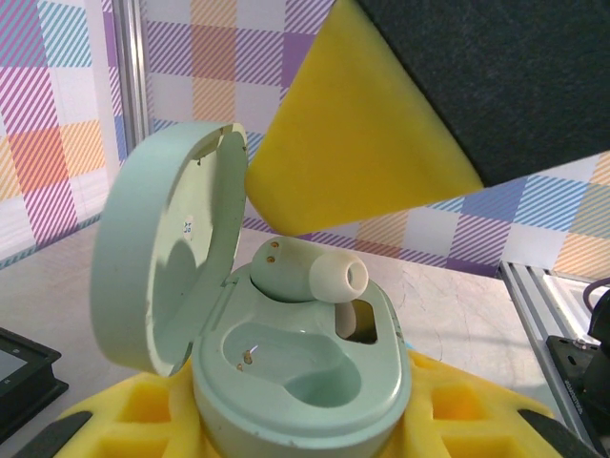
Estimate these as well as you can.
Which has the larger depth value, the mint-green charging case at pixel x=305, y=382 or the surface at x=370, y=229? surface at x=370, y=229
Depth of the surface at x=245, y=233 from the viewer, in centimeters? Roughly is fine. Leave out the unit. 68
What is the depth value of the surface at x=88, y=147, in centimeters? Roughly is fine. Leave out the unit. 67
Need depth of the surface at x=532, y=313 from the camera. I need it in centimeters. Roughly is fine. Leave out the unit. 53
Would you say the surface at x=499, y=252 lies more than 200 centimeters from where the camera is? Nope.
